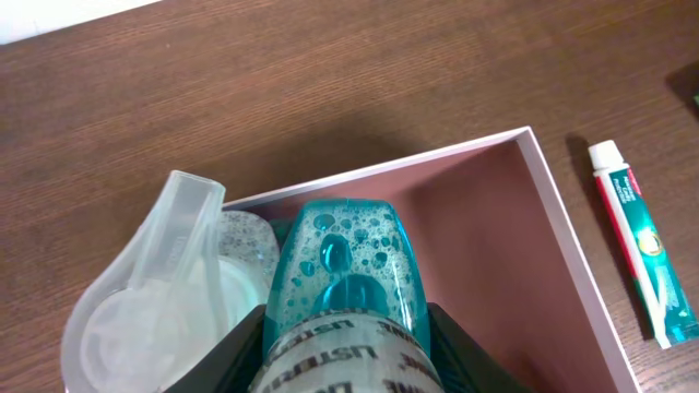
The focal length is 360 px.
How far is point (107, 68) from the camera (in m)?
0.275
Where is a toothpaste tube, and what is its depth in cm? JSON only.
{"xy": [673, 320], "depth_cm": 23.7}
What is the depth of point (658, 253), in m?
0.240
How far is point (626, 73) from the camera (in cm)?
29.2
